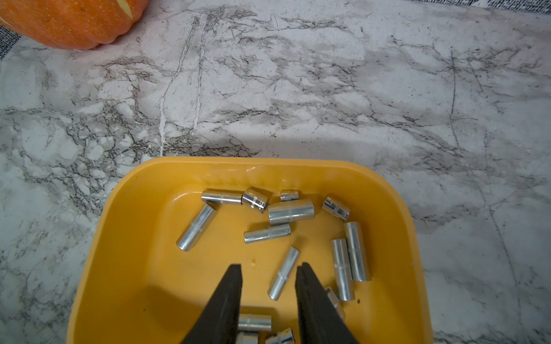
Versus the long chrome socket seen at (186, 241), is the orange pumpkin further right or further left in the image? Left
Based on this camera view, which vertical direction (down or up) increases the gripper's clearance from the orange pumpkin? Down
For reaching the orange pumpkin, does the long chrome socket go up or down in the picture? Up
Picture the gripper moving 2 inches forward the way it points: would its fingertips end up short of the long chrome socket? Yes
